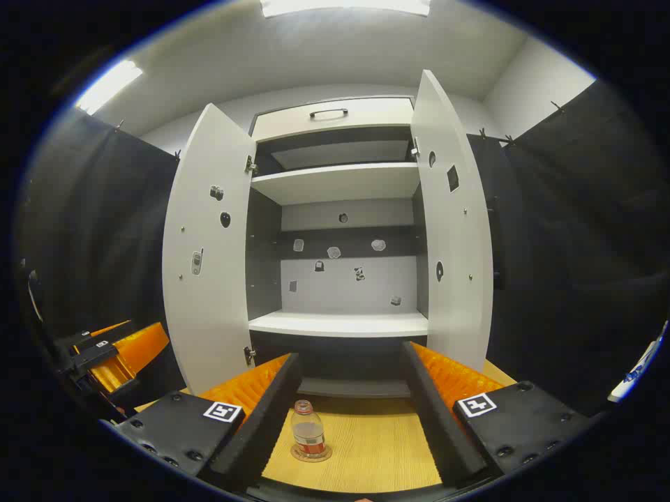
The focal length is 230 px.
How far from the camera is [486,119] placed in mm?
1395

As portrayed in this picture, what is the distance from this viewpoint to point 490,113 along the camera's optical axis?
1393 mm

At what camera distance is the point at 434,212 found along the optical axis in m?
0.43

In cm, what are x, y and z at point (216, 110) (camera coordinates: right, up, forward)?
(-28.0, 37.3, 36.7)

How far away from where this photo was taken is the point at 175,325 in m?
0.28

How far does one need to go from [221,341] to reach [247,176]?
1.595ft

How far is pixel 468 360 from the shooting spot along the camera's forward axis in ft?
0.78

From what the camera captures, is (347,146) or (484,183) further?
(484,183)

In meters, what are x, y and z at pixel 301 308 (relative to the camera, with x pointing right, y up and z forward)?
(-0.128, -0.249, 0.823)

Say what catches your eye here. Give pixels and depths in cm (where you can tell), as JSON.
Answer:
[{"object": "bottle", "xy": [308, 433]}, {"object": "open white cabinet", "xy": [343, 210], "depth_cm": 83.5}]

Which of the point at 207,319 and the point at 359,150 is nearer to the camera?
the point at 207,319

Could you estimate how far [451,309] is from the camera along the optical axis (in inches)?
13.25

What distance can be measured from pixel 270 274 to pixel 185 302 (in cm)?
43.0

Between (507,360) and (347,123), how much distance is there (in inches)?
54.95

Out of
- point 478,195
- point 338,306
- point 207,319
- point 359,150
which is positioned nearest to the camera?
point 478,195

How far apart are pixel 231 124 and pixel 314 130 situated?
0.793 feet

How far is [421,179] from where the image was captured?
0.51 metres

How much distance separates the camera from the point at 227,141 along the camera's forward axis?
1.440 feet
